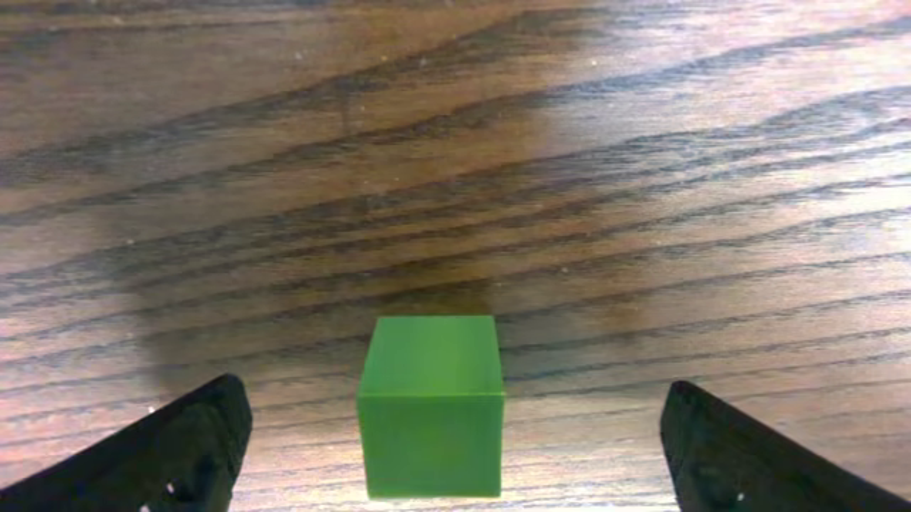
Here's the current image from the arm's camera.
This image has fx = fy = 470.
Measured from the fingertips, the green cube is two centimetres away.
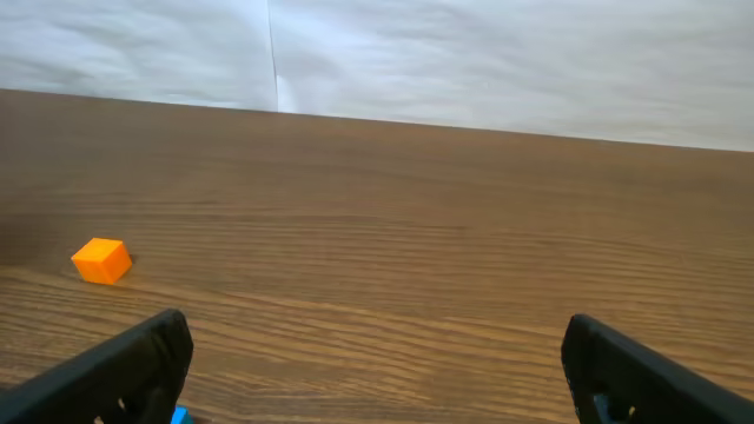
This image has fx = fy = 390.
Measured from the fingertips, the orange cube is thirty centimetres away.
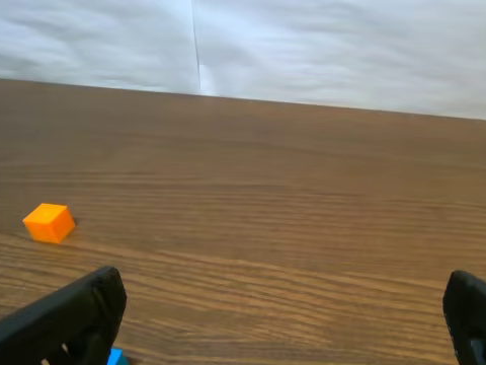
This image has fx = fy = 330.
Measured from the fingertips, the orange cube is thirty centimetres away.
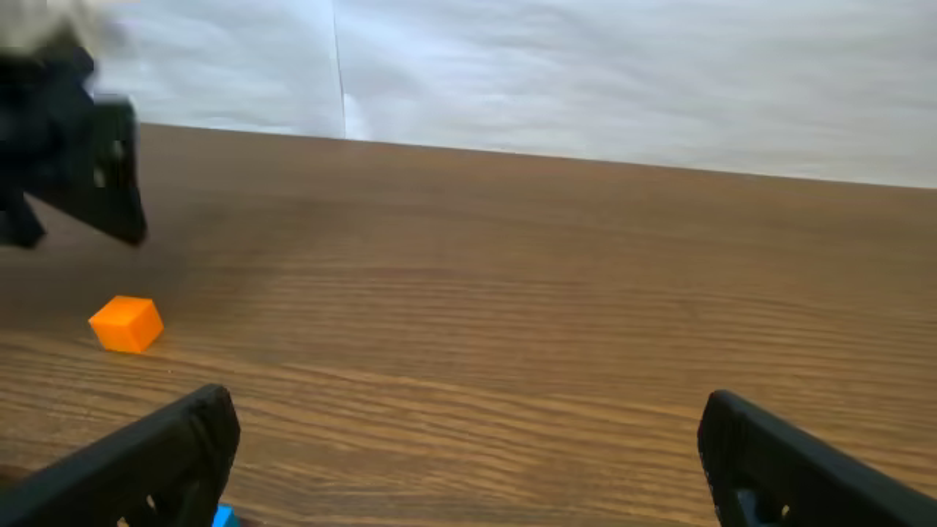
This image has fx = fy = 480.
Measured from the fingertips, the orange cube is thirty centimetres away.
